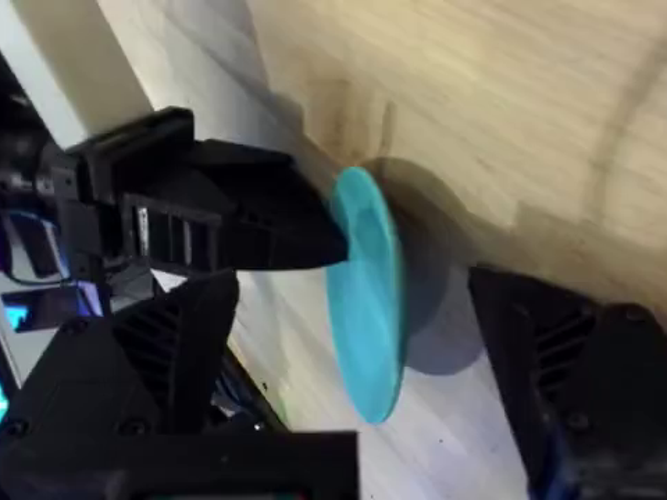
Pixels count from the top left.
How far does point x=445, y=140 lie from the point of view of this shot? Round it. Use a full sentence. From the viewpoint of this photo, point x=445, y=140 is 0.19 meters away.
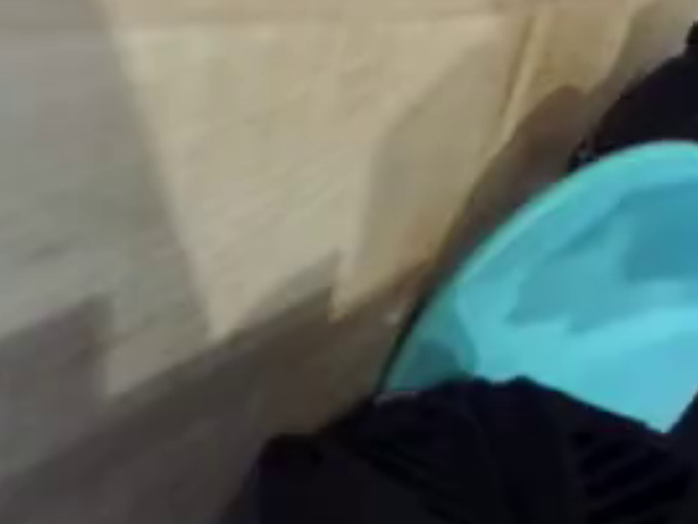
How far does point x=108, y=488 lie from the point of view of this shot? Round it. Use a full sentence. From the viewpoint of this photo, point x=108, y=488 is 0.11 meters away.
